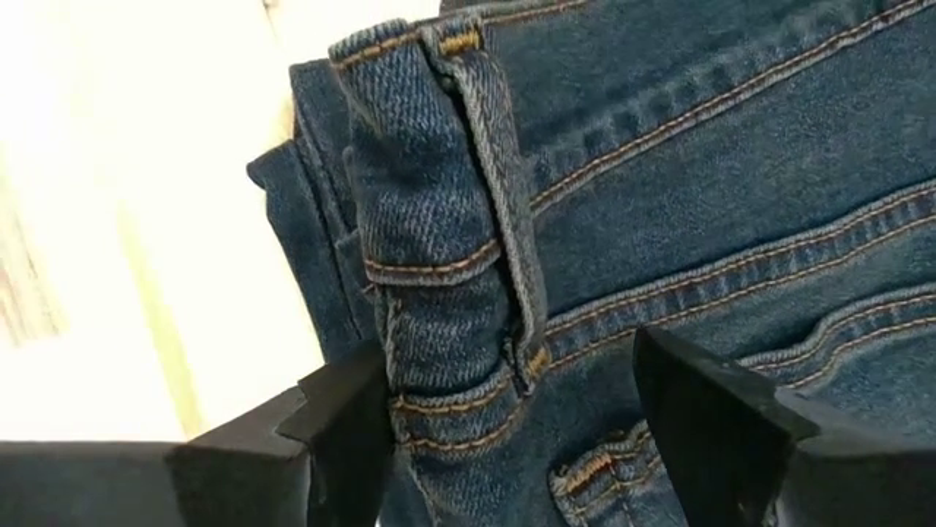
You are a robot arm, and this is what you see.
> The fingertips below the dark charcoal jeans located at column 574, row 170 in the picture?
yes
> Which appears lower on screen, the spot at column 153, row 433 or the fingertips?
the spot at column 153, row 433
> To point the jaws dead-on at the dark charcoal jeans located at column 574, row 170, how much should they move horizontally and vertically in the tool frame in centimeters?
1.3 to the right / 3.8 up
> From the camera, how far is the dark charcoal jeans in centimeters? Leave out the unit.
11.1
